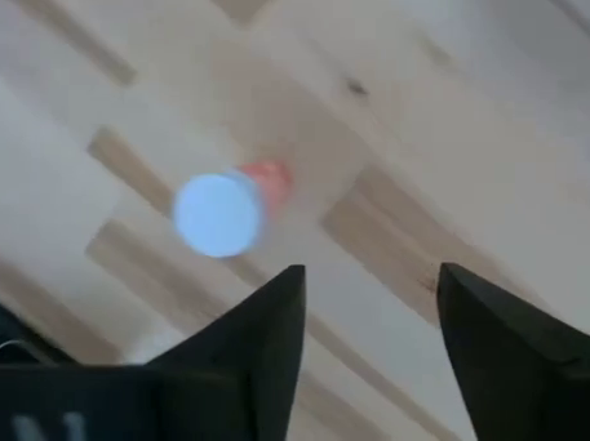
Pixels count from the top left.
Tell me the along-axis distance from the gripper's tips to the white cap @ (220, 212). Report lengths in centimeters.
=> 2.1 cm
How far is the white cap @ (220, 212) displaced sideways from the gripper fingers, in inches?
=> left: 1.7 in
